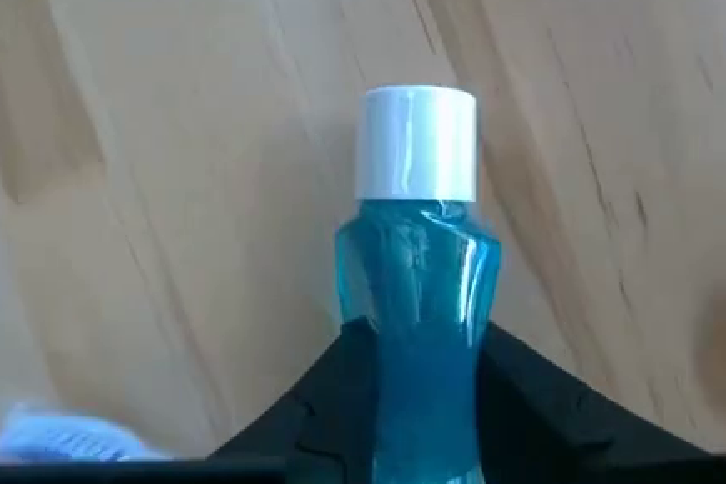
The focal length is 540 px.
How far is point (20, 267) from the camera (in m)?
0.102
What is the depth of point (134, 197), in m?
0.097
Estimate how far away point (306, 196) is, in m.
0.092
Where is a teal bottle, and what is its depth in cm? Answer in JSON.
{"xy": [419, 256], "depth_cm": 8.3}
